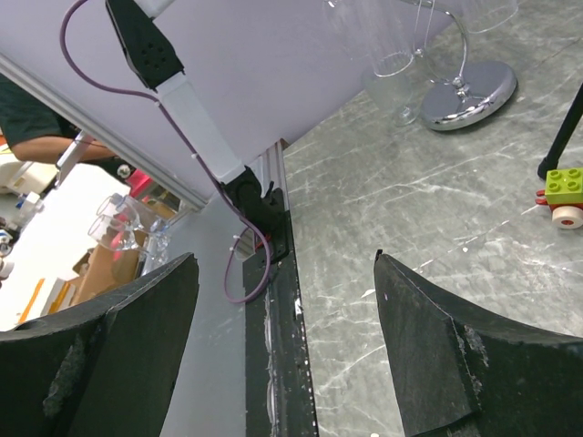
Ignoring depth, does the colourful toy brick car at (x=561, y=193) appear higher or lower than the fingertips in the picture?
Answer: higher
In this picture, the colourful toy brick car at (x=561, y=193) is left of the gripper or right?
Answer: right
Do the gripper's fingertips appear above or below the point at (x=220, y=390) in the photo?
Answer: above
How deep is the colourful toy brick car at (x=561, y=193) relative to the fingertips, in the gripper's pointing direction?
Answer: ~17.2 centimeters
